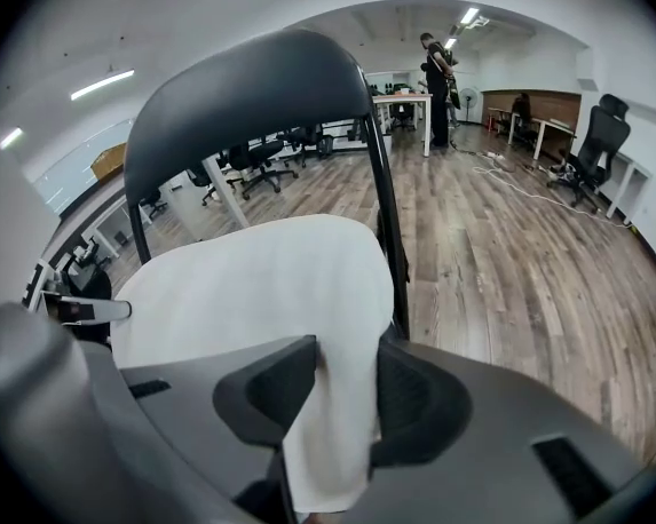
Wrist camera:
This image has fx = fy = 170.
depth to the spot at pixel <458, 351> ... 46.1 centimeters
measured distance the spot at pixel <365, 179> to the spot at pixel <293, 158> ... 165.5 centimeters
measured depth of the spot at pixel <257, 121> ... 18.4 centimeters
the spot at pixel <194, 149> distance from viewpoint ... 19.7 centimeters
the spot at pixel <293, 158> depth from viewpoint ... 252.4 centimeters
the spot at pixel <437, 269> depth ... 69.4 centimeters
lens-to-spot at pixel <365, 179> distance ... 148.0 centimeters
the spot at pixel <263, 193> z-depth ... 173.8 centimeters
